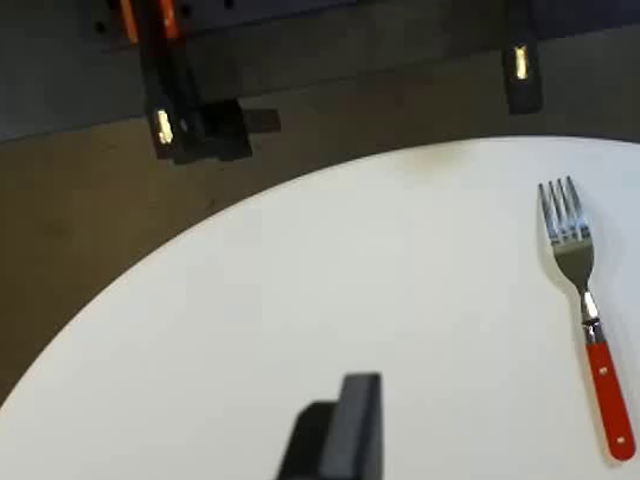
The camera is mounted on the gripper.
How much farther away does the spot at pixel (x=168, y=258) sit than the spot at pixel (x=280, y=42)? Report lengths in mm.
86
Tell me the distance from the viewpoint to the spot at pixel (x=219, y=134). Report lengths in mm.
572
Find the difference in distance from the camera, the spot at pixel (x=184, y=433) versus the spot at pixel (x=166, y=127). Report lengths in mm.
94
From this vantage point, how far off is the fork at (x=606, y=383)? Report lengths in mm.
544
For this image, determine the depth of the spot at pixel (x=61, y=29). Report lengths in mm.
565
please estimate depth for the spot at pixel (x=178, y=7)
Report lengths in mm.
525
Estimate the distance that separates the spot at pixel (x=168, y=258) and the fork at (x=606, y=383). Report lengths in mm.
307
